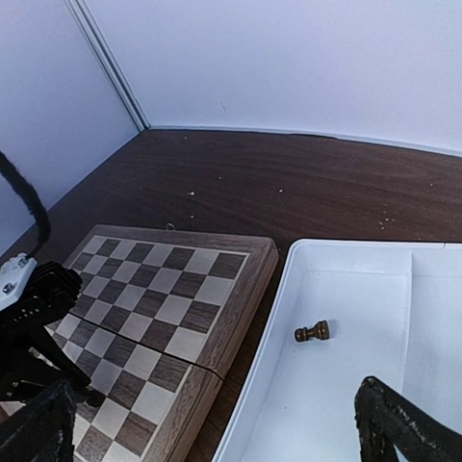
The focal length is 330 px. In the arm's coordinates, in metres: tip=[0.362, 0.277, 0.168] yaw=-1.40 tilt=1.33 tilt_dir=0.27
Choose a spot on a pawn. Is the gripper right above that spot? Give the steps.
Pawn: at (319, 332)
Going straight down, the gripper lands: below the image
Offset right in the image ≈ 0.034 m
Offset up in the image ≈ 0.099 m
Image right, in the arm's axes = (cos(yaw), sin(yaw)) = (cos(-1.40), sin(-1.40)) = (0.170, -0.985)
Image up, in the arm's axes = (-sin(yaw), cos(yaw)) = (0.985, 0.170)
Move = offset right × image right + offset up × image up = 0.034 × (0.170, -0.985) + 0.099 × (0.985, 0.170) = (0.103, -0.017) m
Target = tip + move = (0.362, 0.277) + (0.103, -0.017) = (0.465, 0.260) m
Length of the move = √(0.103² + (-0.017)²) = 0.104 m
Lined up (within 0.02 m)? 0.104 ≥ 0.02, so no
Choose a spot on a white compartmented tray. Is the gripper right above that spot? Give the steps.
White compartmented tray: at (417, 313)
Going straight down, the gripper lands: below the image
Offset right in the image ≈ 0.119 m
Offset up in the image ≈ 0.094 m
Image right, in the arm's axes = (cos(yaw), sin(yaw)) = (cos(-1.40), sin(-1.40)) = (0.170, -0.985)
Image up, in the arm's axes = (-sin(yaw), cos(yaw)) = (0.985, 0.170)
Move = offset right × image right + offset up × image up = 0.119 × (0.170, -0.985) + 0.094 × (0.985, 0.170) = (0.113, -0.101) m
Target = tip + move = (0.362, 0.277) + (0.113, -0.101) = (0.475, 0.176) m
Length of the move = √(0.113² + (-0.101)²) = 0.152 m
Lined up (within 0.02 m)? 0.152 ≥ 0.02, so no
